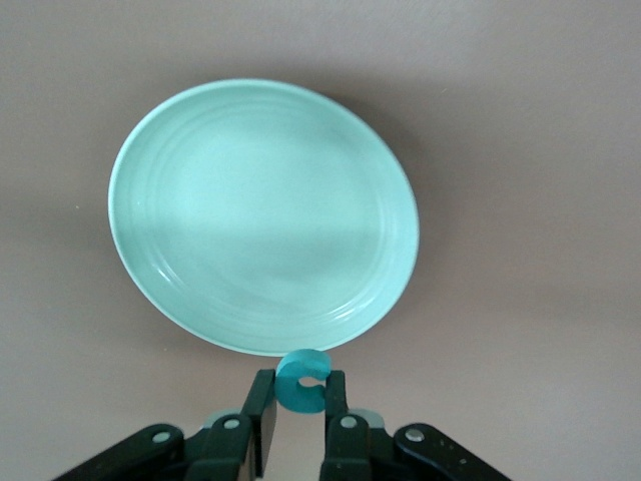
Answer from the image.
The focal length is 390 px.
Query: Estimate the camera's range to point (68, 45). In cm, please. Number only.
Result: 22.2
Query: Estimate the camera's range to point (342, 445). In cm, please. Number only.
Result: 10.4
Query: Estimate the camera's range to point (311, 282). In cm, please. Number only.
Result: 28.8
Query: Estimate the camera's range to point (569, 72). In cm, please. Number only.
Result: 21.5
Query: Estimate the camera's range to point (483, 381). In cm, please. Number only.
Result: 33.5
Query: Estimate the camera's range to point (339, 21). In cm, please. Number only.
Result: 20.9
